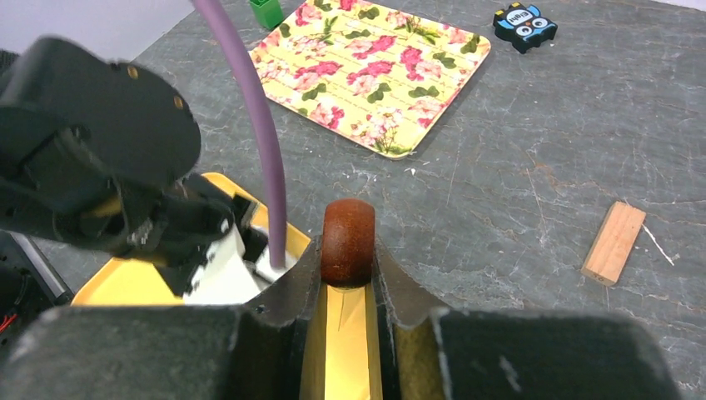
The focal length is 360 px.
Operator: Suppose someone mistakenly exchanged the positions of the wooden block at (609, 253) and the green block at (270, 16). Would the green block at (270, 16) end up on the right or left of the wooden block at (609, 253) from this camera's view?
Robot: right
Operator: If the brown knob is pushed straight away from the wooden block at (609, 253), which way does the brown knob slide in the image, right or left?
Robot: left
